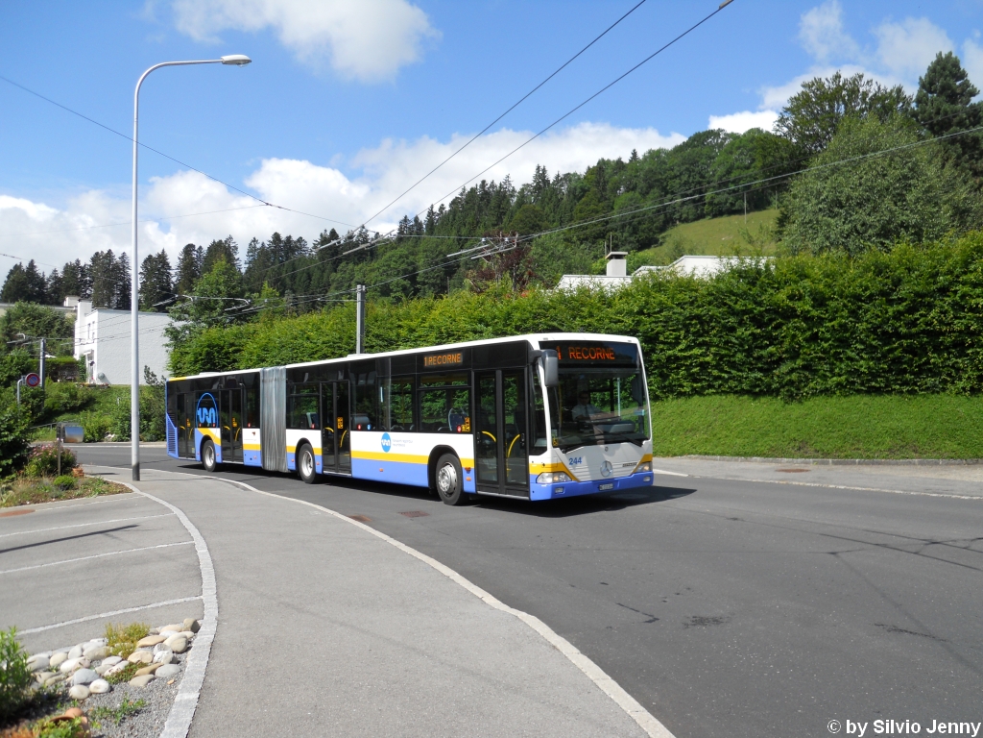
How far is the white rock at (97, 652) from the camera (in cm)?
588.3
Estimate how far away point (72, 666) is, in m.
5.62
